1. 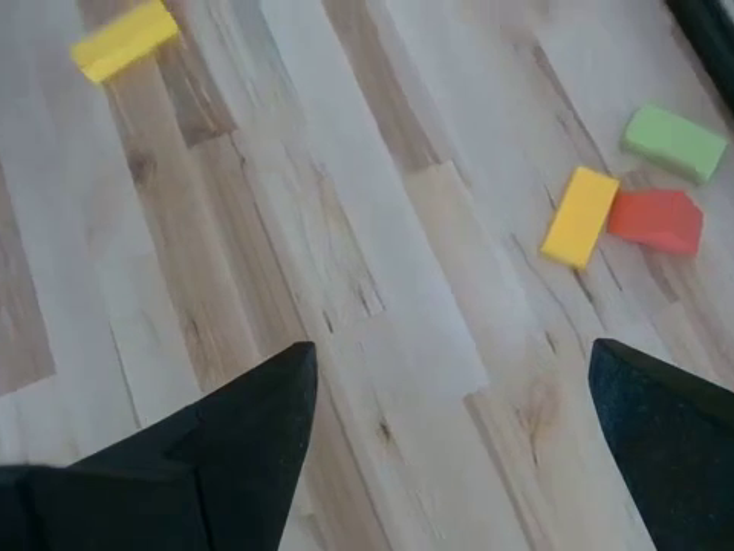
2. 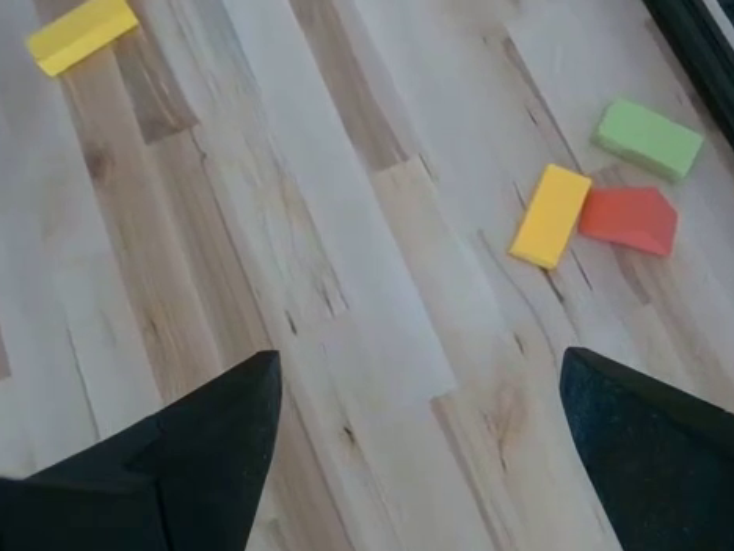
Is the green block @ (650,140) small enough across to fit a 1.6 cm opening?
No.
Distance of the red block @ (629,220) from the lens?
30.8 cm.
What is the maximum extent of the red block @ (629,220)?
5.9 cm.
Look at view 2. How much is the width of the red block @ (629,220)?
3.6 cm.
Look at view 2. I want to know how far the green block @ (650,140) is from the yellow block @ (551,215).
8.1 cm.
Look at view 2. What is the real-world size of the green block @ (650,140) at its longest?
6.2 cm.
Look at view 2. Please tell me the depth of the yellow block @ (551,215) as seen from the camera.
31.4 cm.
